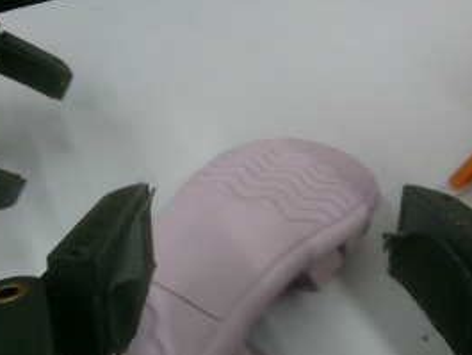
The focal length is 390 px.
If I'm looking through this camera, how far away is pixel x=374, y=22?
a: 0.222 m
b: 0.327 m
b
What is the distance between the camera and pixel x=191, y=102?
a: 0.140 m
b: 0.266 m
b
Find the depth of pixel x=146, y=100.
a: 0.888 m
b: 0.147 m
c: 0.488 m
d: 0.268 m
d
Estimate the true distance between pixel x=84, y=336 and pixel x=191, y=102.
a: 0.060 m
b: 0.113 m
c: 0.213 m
c
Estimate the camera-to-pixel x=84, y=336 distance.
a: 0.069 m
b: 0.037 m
a
